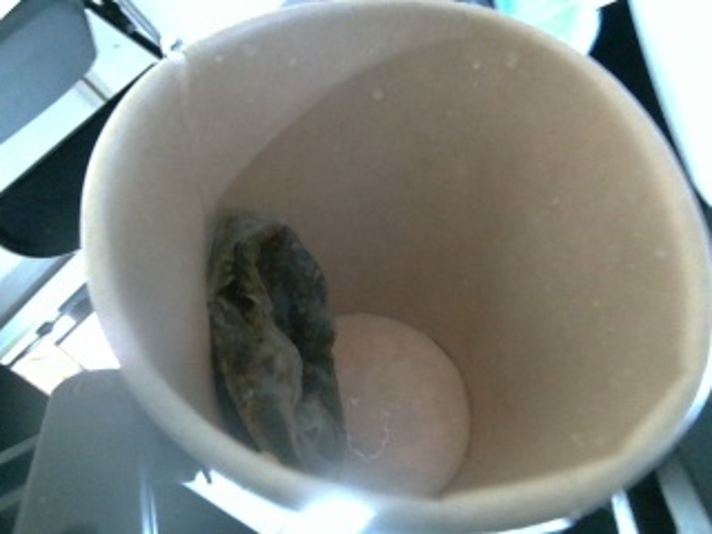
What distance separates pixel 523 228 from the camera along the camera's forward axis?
0.099 m

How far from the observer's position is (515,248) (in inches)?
4.00

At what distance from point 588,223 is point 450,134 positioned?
0.103 feet

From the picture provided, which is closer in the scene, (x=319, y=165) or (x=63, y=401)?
(x=63, y=401)

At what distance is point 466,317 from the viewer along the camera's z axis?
0.133 metres

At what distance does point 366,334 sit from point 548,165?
0.079m

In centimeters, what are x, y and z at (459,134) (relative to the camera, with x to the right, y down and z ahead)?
(2.0, -2.6, 9.8)

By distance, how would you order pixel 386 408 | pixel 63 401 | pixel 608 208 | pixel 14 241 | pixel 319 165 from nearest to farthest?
pixel 63 401 → pixel 608 208 → pixel 319 165 → pixel 386 408 → pixel 14 241

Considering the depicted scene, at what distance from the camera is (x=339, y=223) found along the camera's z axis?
12.6 cm

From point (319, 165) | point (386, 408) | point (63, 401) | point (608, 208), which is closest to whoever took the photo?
point (63, 401)

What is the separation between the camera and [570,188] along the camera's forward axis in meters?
0.088

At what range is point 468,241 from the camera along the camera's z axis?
0.117m

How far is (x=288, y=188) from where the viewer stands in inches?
4.24

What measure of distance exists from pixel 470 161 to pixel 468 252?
0.026 metres

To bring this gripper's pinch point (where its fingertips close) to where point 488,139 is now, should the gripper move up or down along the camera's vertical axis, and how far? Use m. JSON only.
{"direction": "up", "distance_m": 0.031}

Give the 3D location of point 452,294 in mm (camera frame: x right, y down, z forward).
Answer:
(26, 8, 134)

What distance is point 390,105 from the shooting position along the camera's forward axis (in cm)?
9.7

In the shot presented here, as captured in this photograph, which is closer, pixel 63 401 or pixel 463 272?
pixel 63 401

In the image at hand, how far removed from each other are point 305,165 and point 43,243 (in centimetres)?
82.9

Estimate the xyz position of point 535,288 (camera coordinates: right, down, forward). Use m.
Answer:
(0.035, 0.004, 0.098)

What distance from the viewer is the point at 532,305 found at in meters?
0.100

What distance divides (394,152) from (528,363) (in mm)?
52

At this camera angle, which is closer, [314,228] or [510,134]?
[510,134]

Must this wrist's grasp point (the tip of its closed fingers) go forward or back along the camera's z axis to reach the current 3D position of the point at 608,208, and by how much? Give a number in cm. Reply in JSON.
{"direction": "back", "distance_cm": 3.1}

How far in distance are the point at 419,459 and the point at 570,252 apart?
6.5 cm

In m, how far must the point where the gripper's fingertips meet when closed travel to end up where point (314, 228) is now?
0.022

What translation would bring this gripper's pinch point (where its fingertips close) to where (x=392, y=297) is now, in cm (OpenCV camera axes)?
(1.2, 0.3, 3.8)
